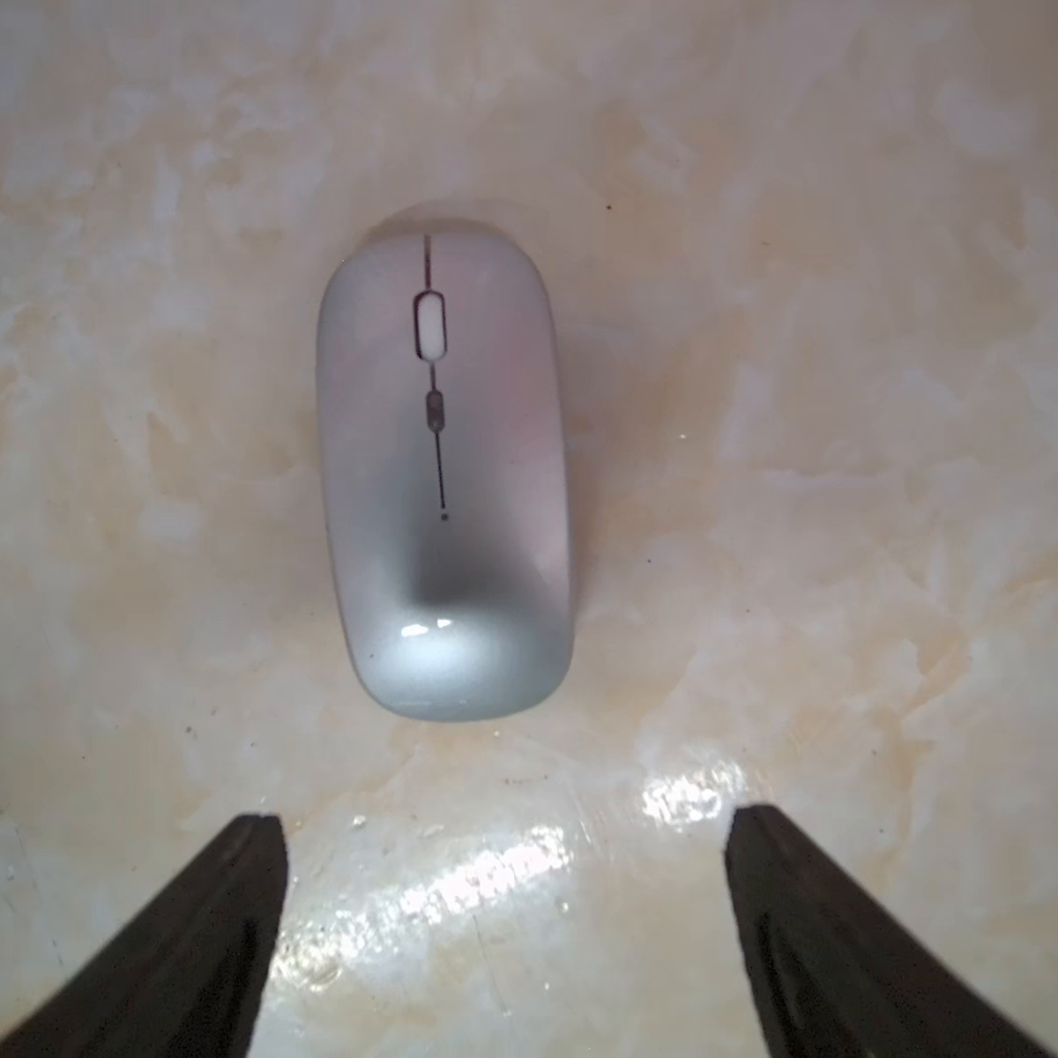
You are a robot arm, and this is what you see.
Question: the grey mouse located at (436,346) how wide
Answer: Around 56 mm

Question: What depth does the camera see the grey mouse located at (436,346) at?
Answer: Around 134 mm

